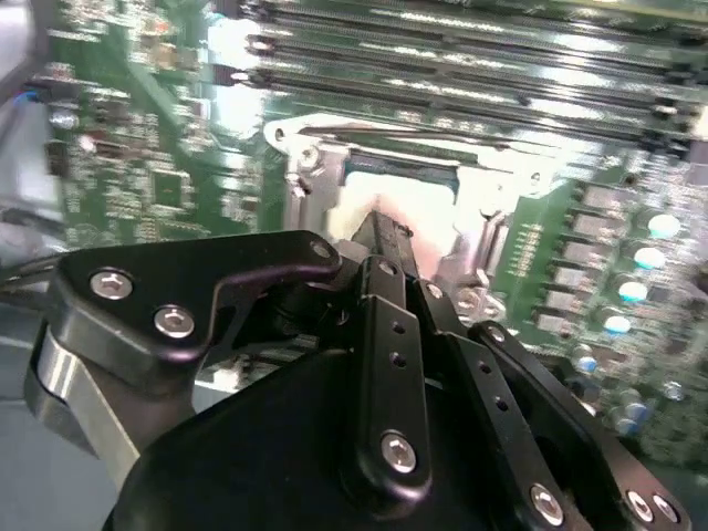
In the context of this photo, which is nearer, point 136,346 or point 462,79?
point 136,346

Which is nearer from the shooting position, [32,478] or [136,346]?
[136,346]

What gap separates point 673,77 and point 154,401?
168 millimetres

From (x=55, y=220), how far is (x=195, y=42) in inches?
4.79

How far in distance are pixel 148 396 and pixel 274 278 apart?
37mm

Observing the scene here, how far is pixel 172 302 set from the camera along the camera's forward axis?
73mm

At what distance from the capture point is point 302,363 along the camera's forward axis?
0.269 feet

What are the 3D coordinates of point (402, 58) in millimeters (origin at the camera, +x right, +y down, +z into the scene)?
(17, -69, 146)

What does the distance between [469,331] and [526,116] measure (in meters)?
0.079

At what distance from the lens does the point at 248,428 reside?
64 mm

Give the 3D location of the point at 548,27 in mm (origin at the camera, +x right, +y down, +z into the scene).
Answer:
(62, -75, 137)

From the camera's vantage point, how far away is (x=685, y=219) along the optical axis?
0.513ft

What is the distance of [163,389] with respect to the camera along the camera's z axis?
0.068 metres

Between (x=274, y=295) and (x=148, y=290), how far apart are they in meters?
0.035

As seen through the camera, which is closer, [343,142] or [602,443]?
[602,443]

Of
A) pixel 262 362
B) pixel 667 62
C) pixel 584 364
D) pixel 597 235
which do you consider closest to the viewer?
pixel 667 62

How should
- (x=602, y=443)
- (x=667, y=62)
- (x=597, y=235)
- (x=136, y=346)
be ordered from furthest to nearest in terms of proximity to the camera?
1. (x=597, y=235)
2. (x=667, y=62)
3. (x=602, y=443)
4. (x=136, y=346)

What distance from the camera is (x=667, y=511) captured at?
0.260ft

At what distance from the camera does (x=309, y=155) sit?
0.161 metres

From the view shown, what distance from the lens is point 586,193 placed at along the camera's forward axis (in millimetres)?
152

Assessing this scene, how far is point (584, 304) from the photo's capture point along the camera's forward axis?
0.175 m

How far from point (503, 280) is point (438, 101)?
7.4cm

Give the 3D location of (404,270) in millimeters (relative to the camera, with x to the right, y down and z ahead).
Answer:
(16, 2, 134)
